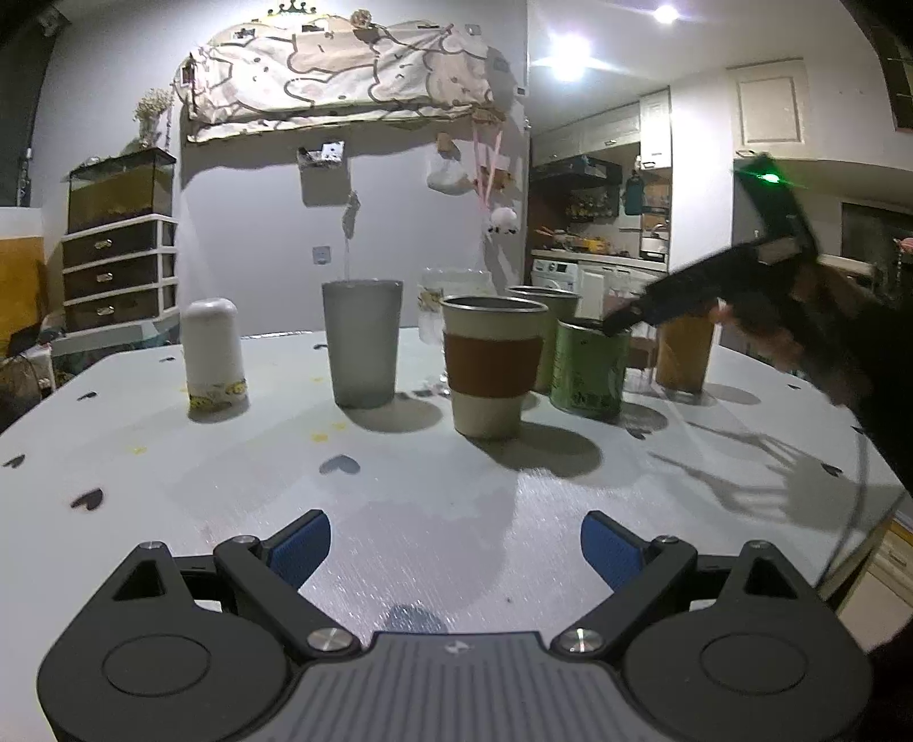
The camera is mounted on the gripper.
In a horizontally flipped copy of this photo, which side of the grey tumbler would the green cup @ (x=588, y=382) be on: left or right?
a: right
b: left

b

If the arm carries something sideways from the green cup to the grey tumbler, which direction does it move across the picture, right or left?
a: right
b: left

b

